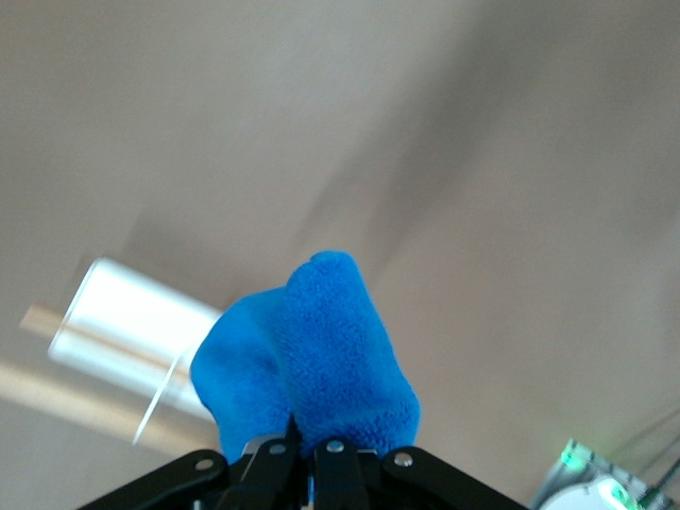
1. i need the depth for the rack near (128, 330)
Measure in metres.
In camera coordinates, the rack near (128, 330) has a depth of 0.443 metres.
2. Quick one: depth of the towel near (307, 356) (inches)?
Measured from the camera, the towel near (307, 356) is 5.9 inches away.
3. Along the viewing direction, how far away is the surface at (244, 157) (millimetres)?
The estimated depth of the surface at (244, 157) from the camera is 440 millimetres.
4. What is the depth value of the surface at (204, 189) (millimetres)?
The camera sees the surface at (204, 189) at a depth of 438 millimetres.
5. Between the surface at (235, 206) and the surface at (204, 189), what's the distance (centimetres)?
The direct distance between the surface at (235, 206) and the surface at (204, 189) works out to 3.6 centimetres.
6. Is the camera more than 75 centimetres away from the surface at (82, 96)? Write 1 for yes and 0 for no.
0
